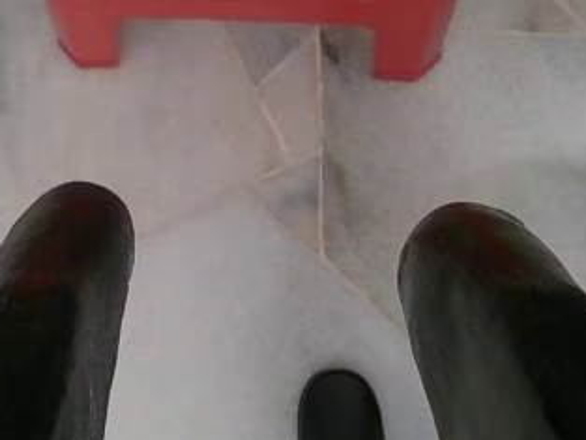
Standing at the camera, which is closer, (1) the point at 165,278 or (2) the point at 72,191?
(2) the point at 72,191

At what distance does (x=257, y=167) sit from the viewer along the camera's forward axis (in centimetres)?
65.8

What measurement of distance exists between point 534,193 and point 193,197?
0.956 feet

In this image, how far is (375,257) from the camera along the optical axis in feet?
2.15

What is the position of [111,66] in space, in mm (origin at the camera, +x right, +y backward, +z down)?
(-162, -659, -137)

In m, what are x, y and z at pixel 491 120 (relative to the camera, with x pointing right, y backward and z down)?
(0.169, -0.674, -0.086)

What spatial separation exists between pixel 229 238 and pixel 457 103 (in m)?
0.23

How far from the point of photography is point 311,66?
67.0cm

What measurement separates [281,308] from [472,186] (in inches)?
7.63

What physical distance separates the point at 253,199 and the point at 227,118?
0.07 metres

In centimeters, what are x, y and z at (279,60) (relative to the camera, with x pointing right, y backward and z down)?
(-1.3, -66.9, -14.1)

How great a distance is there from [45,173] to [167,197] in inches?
4.37

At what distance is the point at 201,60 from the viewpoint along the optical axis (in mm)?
667

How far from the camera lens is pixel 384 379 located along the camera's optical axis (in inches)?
25.35

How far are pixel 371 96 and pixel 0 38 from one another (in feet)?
1.11

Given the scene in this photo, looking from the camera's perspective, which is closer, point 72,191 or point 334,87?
point 72,191

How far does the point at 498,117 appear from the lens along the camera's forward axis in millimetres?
674

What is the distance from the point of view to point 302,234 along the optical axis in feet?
2.14

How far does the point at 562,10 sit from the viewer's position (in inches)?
27.06

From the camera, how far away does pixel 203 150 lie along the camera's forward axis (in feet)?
2.16
